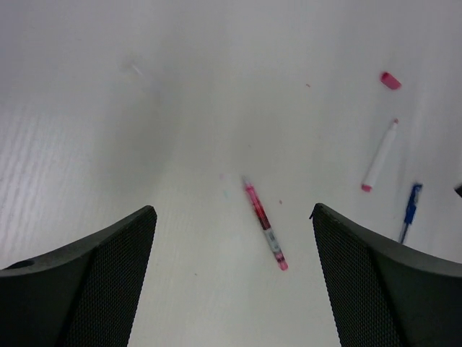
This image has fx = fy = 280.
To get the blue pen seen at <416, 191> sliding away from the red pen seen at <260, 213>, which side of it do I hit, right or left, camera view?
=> left
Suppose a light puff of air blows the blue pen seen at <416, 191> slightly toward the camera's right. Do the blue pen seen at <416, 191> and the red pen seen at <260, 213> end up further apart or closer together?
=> further apart
